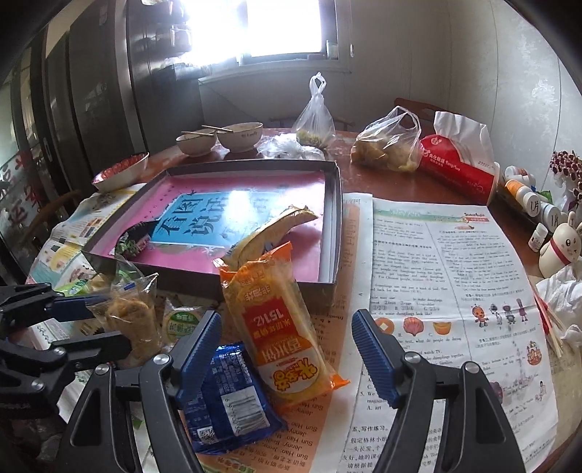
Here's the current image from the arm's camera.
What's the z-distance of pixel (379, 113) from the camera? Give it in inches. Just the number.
40.2
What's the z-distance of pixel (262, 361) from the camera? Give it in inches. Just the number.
4.7
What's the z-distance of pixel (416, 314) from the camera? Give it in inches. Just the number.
6.5
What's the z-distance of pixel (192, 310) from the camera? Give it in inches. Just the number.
6.0
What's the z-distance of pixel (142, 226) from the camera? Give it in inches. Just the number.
8.5
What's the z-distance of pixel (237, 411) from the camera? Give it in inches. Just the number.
4.0
